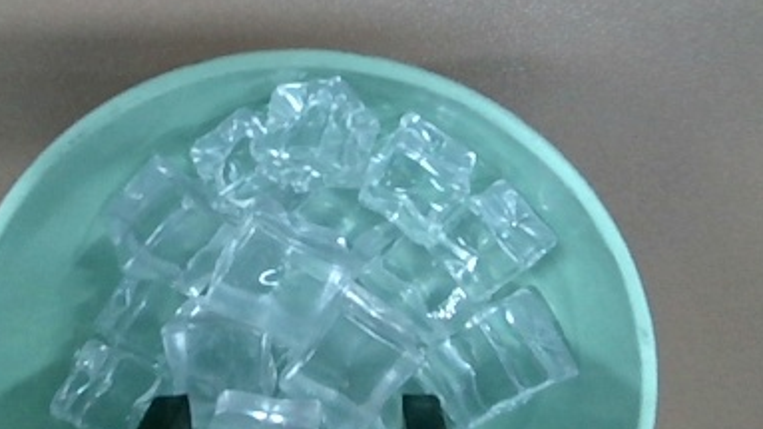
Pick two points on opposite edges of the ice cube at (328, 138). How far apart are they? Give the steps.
Actual size ≈ 2.2 cm
Edge pixels: (267, 114), (369, 155)
Size in pixels = √((369 − 267)² + (155 − 114)²) = 110 px
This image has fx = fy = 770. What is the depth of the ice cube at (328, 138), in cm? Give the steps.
Depth = focal length × actual size ÷ size in pixels = 770 × 2.2 ÷ 110 = 15.4 cm
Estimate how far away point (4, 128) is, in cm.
19.0
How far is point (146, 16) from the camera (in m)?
0.18
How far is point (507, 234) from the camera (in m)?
0.16
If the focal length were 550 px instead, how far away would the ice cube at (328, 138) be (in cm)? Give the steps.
Depth = focal length × actual size ÷ size in pixels = 550 × 2.2 ÷ 110 = 11.0 cm
